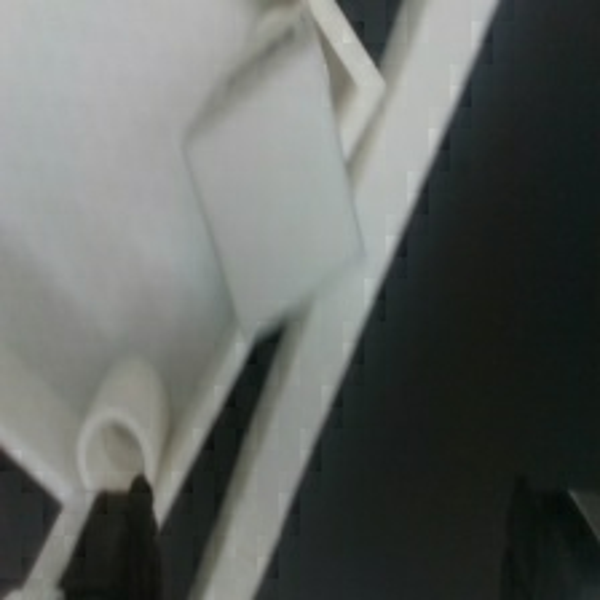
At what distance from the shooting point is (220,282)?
0.629ft

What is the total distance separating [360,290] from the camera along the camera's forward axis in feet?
0.548

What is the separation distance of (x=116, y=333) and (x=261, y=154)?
129mm

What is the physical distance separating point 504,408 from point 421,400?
43 millimetres

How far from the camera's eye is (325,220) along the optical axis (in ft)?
0.332

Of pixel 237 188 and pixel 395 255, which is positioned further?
pixel 395 255

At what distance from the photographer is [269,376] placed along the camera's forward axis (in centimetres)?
20.0

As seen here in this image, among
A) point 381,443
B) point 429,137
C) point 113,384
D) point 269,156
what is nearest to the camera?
point 269,156

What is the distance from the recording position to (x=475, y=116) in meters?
0.181

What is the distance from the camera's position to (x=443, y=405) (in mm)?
217

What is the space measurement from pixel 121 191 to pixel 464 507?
19.6 centimetres

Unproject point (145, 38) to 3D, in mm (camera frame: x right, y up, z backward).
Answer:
(-62, 57, -167)

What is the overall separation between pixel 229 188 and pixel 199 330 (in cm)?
10.5

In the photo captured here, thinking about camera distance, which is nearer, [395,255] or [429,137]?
[429,137]

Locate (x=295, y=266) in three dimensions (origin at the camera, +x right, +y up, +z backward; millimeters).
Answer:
(-2, 4, -103)

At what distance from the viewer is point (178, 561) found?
0.230m

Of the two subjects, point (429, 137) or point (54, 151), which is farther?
point (54, 151)

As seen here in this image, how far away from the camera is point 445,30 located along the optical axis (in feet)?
0.476

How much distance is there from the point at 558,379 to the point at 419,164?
116 millimetres

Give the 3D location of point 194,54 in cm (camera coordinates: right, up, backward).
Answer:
(-4.4, 5.4, -16.9)

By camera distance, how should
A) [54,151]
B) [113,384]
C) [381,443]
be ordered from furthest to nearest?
[381,443]
[113,384]
[54,151]

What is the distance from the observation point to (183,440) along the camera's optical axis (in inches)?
7.44

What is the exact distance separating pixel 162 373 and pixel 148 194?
0.050 metres
